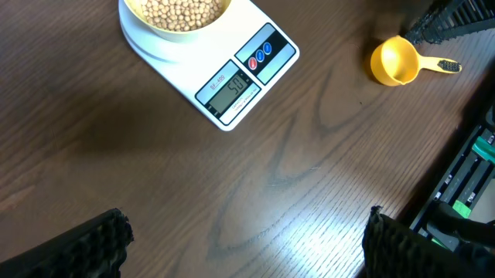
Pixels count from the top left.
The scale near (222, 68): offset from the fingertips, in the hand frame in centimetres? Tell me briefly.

Roughly 3.4 centimetres left, 1.3 centimetres up and 25.1 centimetres forward.

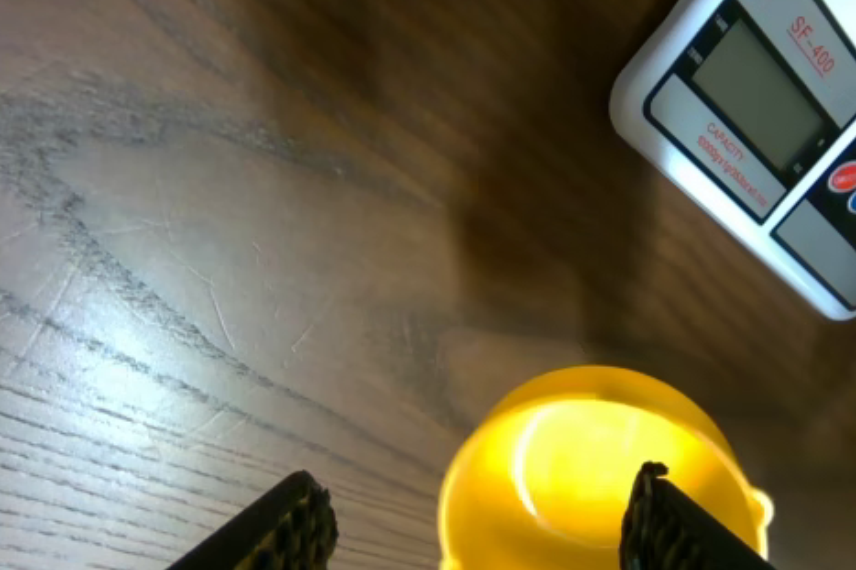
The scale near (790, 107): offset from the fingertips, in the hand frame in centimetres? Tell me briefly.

Roughly 9.5 centimetres right, 4.6 centimetres up and 12.0 centimetres forward.

